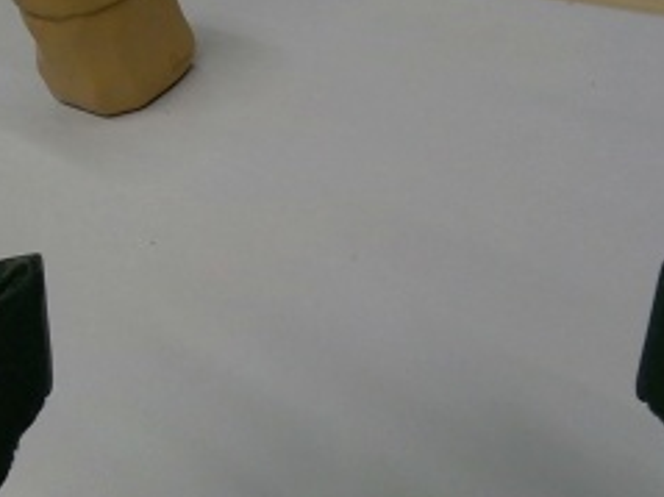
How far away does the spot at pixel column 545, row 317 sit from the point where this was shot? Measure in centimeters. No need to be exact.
approximately 21cm

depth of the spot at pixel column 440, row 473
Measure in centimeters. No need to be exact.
approximately 17cm

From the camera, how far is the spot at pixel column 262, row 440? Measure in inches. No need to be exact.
approximately 7in

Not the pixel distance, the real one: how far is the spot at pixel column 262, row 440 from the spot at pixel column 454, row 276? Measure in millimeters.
approximately 89mm

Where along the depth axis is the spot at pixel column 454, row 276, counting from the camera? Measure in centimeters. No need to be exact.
approximately 22cm

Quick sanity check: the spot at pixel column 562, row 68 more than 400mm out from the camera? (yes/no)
no

